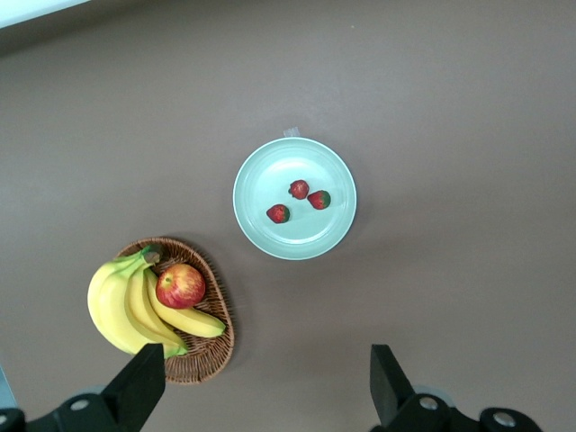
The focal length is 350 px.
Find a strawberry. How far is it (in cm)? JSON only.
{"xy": [320, 198], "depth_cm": 54.4}
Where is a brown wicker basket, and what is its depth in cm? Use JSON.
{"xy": [207, 357], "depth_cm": 63.9}
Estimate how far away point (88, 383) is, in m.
0.69
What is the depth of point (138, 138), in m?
0.59
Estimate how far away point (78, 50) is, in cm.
57.4
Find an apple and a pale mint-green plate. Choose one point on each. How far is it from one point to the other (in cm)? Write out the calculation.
Apple: pixel (181, 287), depth ≈ 55.2 cm
Pale mint-green plate: pixel (283, 161), depth ≈ 56.7 cm
Difference in the image plane ≈ 25.8 cm
Depth difference = 56.7 - 55.2 = 1.5 cm
Total distance = √(difference in the image plane² + depth difference²) = √(25.8² + 1.5²) = 25.8 cm
